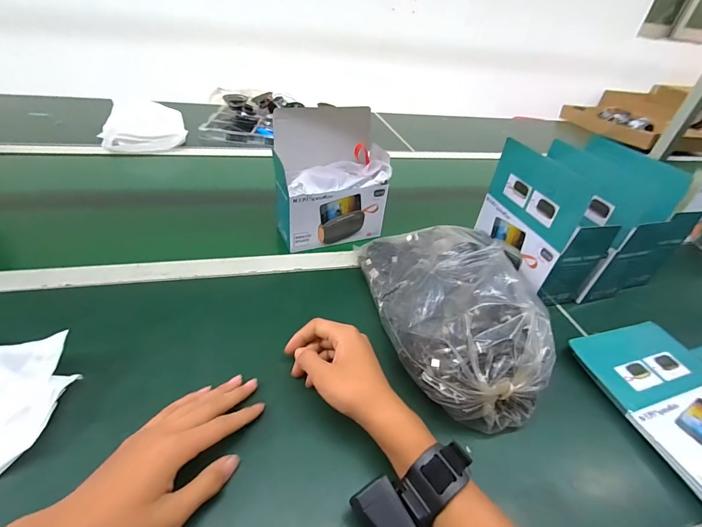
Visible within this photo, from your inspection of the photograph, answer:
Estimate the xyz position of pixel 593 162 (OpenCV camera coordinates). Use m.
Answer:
(0.345, -0.144, 0.494)

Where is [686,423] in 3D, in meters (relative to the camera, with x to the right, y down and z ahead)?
(0.371, 0.177, 0.384)

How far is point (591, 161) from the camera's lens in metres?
0.496

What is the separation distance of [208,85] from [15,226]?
1659mm

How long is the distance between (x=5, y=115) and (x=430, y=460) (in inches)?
50.59

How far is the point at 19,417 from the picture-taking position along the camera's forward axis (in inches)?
12.16

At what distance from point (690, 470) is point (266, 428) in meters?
0.419

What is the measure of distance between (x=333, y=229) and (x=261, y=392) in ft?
0.981

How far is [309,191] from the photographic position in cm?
52.1

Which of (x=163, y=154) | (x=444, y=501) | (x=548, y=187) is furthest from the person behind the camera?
(x=163, y=154)

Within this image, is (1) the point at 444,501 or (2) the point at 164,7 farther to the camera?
(2) the point at 164,7

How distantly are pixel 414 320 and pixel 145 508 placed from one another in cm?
28.1

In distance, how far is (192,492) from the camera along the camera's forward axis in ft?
0.916

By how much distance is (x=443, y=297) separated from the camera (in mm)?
387

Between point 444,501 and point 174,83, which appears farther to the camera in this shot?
point 174,83

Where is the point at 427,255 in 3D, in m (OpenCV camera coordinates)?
(0.104, -0.010, 0.471)

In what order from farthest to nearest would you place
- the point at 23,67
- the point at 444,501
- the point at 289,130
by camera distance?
1. the point at 23,67
2. the point at 289,130
3. the point at 444,501

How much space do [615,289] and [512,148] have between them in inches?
11.04

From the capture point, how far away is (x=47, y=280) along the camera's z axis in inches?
18.98

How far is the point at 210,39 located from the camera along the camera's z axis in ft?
6.380

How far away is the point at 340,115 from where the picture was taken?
573 millimetres

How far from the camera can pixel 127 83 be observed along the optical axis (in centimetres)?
164.5

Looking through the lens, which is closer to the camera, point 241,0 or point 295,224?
point 295,224
